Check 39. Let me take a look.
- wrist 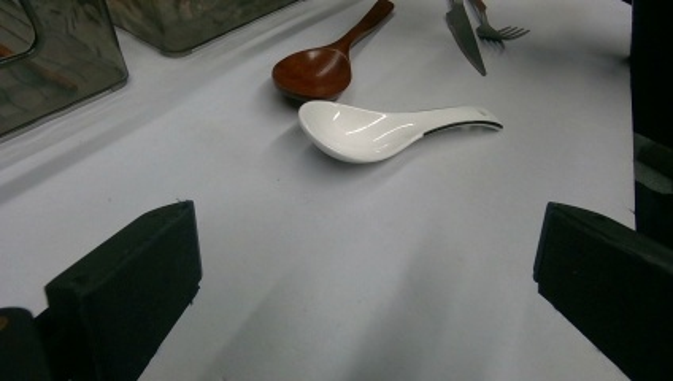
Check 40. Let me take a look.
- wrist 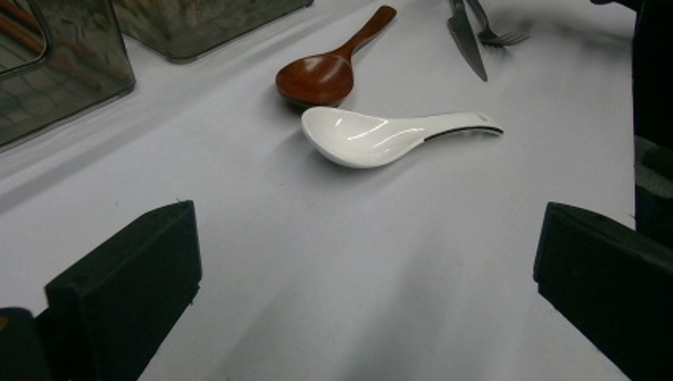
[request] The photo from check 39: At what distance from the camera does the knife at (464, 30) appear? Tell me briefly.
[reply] It's about 11.9 in away.
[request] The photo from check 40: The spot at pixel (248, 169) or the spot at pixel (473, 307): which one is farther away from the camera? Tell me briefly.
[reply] the spot at pixel (248, 169)
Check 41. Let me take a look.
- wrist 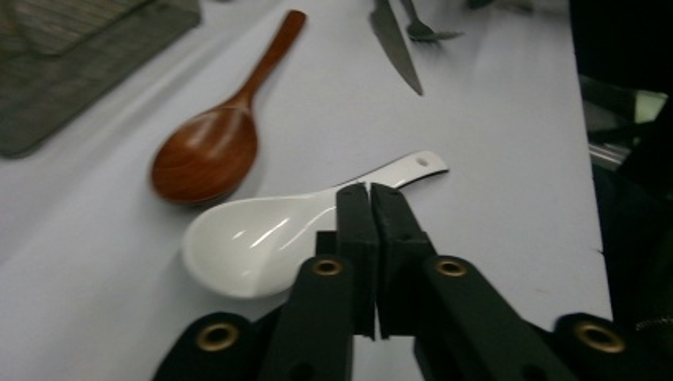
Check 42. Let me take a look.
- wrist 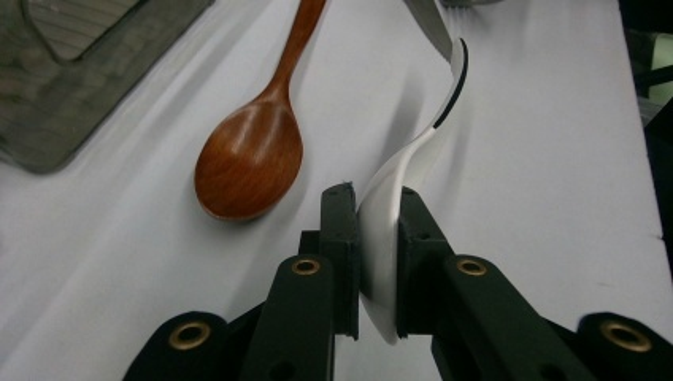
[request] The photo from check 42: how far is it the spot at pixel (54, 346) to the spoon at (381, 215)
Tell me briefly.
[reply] My estimate is 4.8 in.
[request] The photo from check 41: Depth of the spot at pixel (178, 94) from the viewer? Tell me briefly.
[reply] Estimated at 7.7 in.
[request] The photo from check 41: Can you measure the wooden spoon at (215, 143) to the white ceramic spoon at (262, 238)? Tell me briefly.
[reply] My estimate is 2.1 in.
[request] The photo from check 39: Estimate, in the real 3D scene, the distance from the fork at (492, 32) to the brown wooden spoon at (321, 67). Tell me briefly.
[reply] I'd say 7.7 in.
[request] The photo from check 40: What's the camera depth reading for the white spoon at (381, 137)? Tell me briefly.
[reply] That's 7.2 in.
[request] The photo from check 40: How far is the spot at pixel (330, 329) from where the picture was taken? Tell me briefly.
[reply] It's 5.0 in away.
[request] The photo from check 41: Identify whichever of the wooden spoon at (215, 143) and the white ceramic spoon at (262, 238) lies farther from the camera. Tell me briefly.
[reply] The wooden spoon is more distant.
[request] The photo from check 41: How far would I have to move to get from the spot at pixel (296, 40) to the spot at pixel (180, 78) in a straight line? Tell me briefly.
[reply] Roughly 3.3 in.
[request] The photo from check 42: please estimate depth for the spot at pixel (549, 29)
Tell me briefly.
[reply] It's roughly 9.4 in from the lens.
